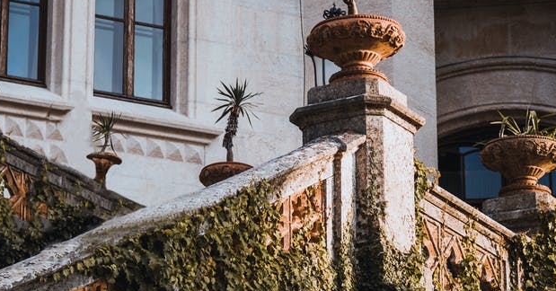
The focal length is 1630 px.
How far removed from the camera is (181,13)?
1752 centimetres

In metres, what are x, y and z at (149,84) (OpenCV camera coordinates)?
(-1.37, -0.65, 17.43)

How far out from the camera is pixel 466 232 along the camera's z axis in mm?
10760

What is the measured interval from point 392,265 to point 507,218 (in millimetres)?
2057

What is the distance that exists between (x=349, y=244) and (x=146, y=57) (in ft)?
26.5

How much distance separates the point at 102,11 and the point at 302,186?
8.33m

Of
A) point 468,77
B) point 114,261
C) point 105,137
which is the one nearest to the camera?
point 114,261

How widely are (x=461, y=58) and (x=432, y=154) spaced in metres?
2.30

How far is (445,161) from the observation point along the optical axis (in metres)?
19.2

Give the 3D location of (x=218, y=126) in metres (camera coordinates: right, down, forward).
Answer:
(-0.62, -0.20, 17.05)

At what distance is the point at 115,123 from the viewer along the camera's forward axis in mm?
16570

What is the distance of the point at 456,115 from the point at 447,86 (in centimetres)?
37

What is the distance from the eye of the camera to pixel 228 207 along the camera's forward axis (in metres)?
8.93

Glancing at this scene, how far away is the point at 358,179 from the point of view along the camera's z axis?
10.0 m

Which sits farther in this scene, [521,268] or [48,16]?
[48,16]

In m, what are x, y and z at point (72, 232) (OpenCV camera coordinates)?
(-1.54, 0.65, 12.24)

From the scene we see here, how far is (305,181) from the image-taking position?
9623 millimetres

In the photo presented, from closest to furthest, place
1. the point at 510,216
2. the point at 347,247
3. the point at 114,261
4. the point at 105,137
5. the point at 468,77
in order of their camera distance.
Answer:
the point at 114,261 → the point at 347,247 → the point at 510,216 → the point at 105,137 → the point at 468,77

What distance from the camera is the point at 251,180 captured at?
362 inches

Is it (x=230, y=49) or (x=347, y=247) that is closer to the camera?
(x=347, y=247)

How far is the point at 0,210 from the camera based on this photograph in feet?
38.8

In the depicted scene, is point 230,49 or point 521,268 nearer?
point 521,268

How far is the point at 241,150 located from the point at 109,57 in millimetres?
1788
